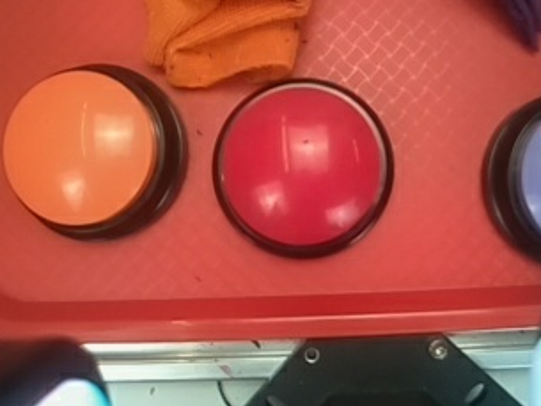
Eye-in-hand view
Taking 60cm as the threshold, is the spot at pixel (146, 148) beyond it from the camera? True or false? False
